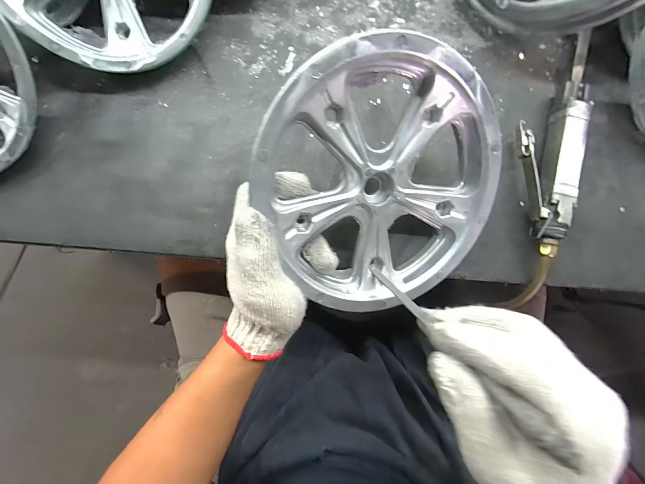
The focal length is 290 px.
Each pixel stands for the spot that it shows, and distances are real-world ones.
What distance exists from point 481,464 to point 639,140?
0.356 metres

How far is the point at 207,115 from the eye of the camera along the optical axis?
0.321 m

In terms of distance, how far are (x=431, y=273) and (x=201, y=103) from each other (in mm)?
305

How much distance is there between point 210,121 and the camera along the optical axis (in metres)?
0.321

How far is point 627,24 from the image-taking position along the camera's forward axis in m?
0.284

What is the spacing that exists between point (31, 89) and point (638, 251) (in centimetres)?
62.4

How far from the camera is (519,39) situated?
311 millimetres

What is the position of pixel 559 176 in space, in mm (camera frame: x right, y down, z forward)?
(231, -64, 283)

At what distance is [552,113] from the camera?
0.299 m

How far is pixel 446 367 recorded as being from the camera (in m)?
0.164

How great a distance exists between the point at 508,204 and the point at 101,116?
17.76 inches

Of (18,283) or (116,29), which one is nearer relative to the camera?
(116,29)

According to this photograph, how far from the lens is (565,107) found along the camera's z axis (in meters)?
0.285

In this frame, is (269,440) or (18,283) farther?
(18,283)

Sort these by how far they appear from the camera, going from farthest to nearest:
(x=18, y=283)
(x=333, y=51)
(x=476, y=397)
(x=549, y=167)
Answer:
1. (x=18, y=283)
2. (x=549, y=167)
3. (x=333, y=51)
4. (x=476, y=397)

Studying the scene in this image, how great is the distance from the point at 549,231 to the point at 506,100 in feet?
0.479

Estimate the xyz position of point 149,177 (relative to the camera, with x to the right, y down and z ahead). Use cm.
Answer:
(-18.8, -7.0, 31.7)

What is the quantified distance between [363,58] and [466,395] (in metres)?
0.220

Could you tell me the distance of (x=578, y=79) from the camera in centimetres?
28.9

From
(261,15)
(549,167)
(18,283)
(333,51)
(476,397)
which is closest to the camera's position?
(476,397)

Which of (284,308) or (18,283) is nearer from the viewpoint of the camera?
(284,308)

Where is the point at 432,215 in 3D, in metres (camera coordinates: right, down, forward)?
(0.107, -0.026, 0.282)

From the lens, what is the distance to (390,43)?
0.198 metres
